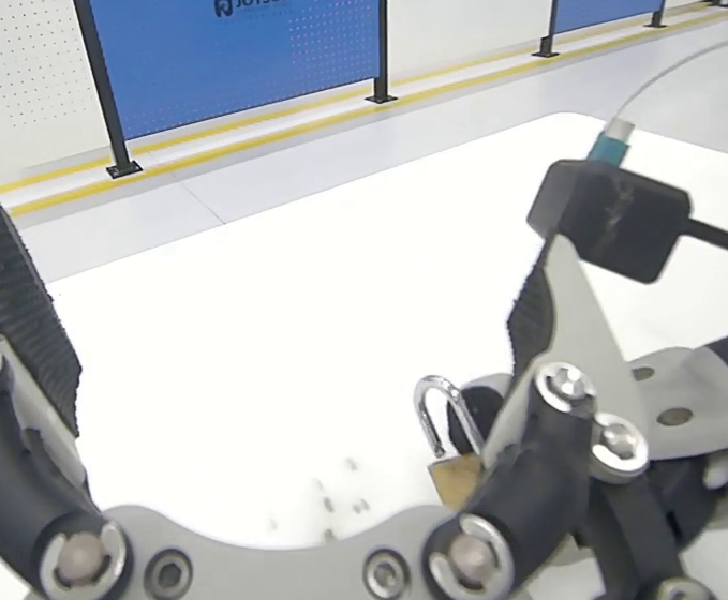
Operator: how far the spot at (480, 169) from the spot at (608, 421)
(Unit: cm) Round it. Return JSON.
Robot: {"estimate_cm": 60}
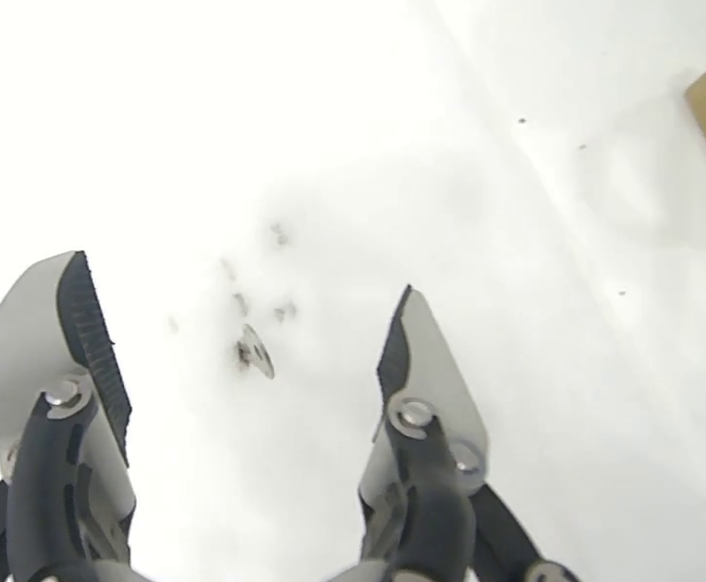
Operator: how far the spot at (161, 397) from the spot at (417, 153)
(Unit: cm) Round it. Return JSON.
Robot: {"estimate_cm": 14}
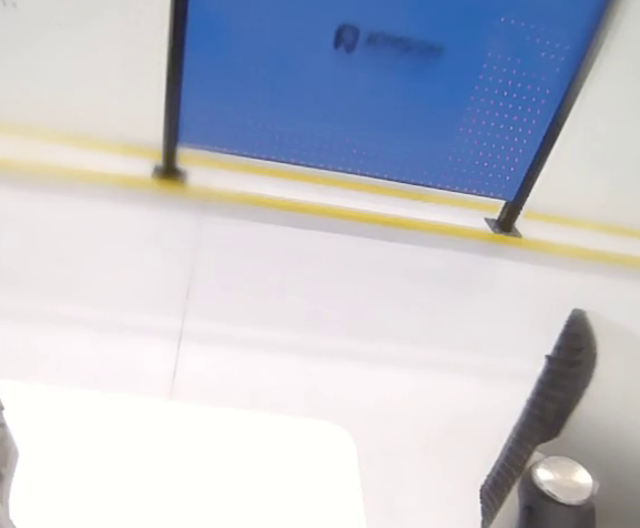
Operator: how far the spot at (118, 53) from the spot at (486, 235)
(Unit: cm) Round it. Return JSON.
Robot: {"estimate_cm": 157}
